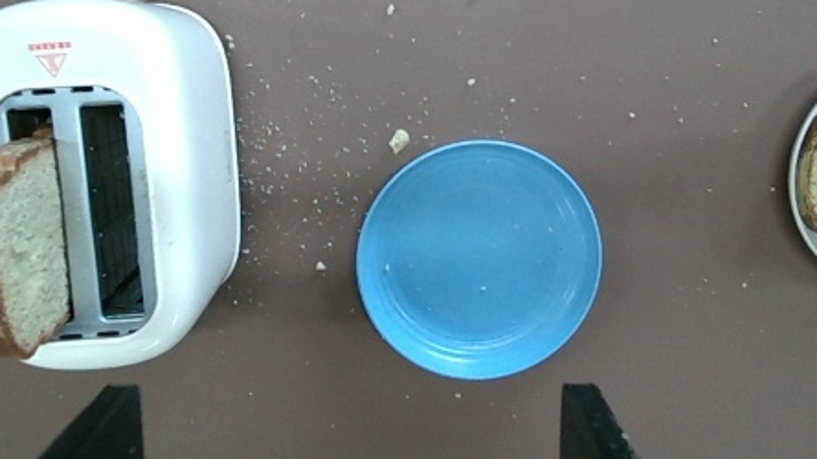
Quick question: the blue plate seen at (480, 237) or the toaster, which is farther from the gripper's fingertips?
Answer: blue plate
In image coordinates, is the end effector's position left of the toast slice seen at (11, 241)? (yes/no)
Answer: No
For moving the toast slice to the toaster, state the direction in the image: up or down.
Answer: up
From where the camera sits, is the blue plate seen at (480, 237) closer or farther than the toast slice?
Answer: farther
